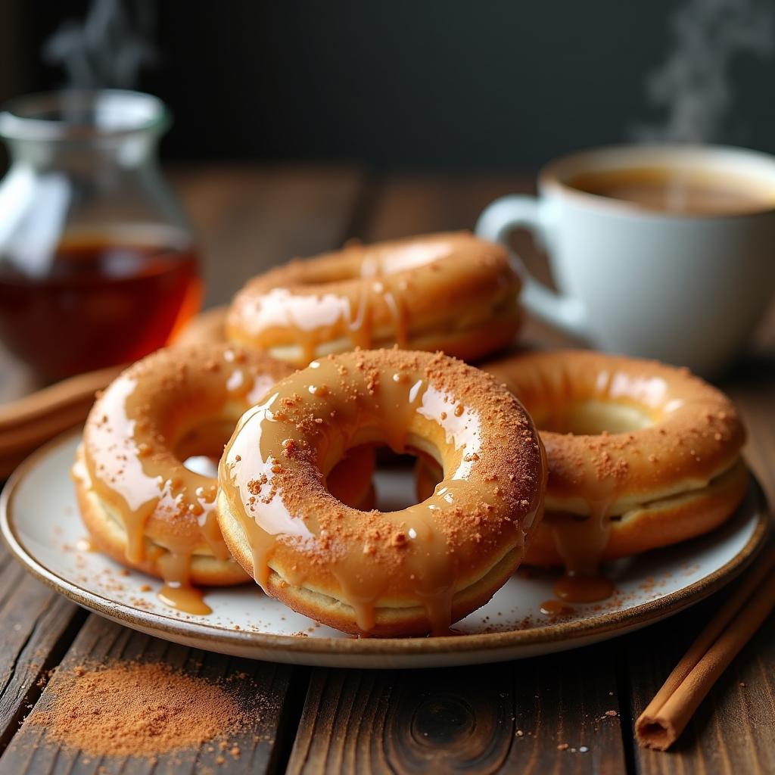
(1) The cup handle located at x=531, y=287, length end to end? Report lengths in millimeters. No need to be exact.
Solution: 57 mm
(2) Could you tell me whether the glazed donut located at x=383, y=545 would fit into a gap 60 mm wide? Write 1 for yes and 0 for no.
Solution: 0
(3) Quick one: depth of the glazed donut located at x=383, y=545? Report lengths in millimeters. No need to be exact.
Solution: 398 mm
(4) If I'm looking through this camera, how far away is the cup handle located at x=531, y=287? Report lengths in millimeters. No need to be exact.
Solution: 630 mm
